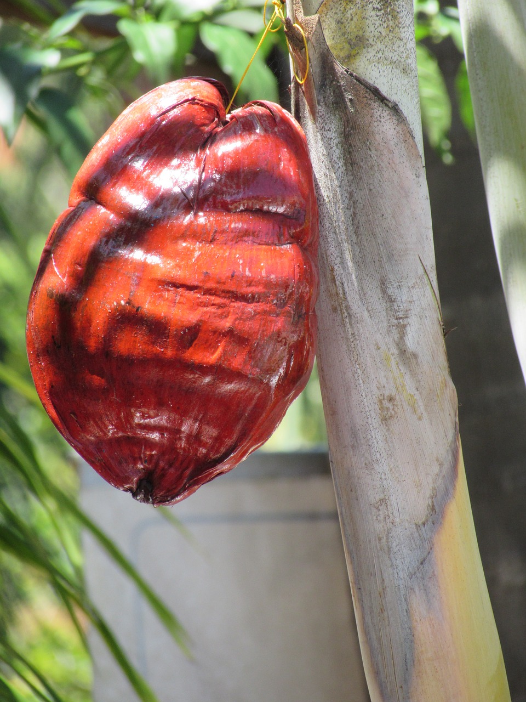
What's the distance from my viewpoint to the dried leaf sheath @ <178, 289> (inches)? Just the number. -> 26.9
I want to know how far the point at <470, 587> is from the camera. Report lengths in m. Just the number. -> 0.741
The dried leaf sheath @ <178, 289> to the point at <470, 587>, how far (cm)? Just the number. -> 29.5
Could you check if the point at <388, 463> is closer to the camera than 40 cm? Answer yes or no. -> No
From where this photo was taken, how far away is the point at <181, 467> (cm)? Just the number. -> 71.1
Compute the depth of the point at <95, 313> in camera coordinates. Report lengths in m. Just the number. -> 0.692
